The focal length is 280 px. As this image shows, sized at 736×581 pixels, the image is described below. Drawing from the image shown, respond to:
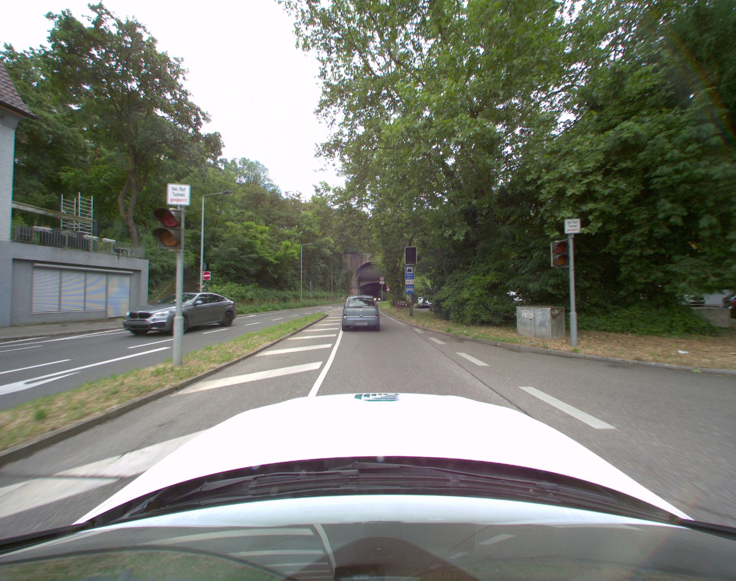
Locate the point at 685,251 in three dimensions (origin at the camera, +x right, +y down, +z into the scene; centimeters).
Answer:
(866, -103, 765)

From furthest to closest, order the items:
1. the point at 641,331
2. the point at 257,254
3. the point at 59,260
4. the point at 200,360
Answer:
the point at 257,254 > the point at 59,260 > the point at 641,331 > the point at 200,360

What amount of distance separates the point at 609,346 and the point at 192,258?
3429 centimetres

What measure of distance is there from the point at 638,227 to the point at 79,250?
80.3ft

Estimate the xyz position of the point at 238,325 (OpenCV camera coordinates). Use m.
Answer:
(-7.00, 1.87, 14.35)

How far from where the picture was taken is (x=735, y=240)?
6.08 m

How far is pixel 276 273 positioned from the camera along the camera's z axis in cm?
3116

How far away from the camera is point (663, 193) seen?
673cm

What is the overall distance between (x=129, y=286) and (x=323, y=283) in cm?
3597

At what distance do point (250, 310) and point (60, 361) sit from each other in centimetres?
1668

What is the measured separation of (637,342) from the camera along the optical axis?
754cm

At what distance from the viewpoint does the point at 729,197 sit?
5.87 metres

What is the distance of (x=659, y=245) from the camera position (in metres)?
7.80

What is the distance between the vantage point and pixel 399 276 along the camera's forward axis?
81.6 feet

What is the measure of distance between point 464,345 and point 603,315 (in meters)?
5.11

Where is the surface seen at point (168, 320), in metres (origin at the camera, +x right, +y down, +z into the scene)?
(-8.00, 1.23, 10.74)

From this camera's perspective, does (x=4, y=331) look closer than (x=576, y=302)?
No

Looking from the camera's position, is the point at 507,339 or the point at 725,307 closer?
the point at 507,339

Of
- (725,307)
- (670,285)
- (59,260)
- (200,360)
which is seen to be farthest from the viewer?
(59,260)

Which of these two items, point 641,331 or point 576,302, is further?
point 576,302

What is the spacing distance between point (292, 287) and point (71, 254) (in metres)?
23.8

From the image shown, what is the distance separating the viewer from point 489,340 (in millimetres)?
9483

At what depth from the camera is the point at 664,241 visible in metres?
7.59
